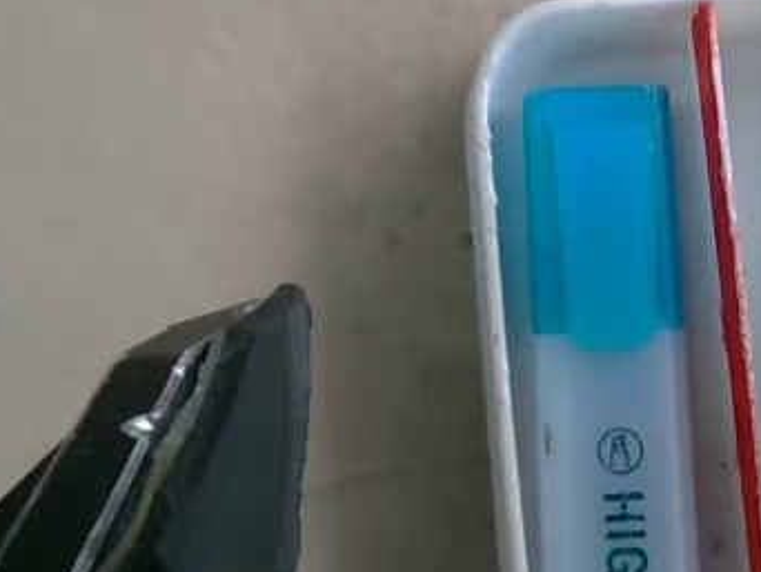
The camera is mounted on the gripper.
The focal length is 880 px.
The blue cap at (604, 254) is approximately 0.8 inches in width.
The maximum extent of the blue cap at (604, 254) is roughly 1.5 inches.
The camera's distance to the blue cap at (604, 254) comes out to 5.1 inches.
